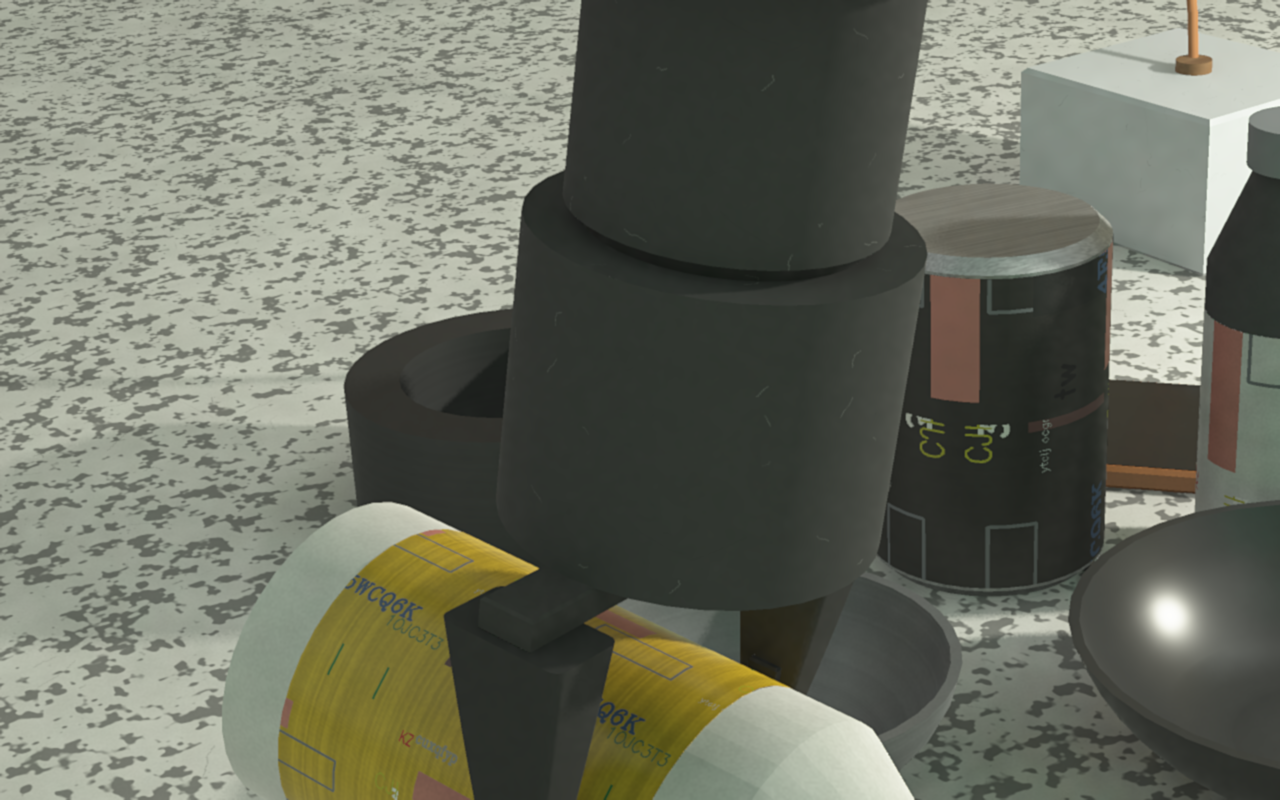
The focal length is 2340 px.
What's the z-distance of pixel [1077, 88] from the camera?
976 millimeters
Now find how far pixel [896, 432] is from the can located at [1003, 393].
305 millimeters
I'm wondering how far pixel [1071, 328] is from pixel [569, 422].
342 millimeters
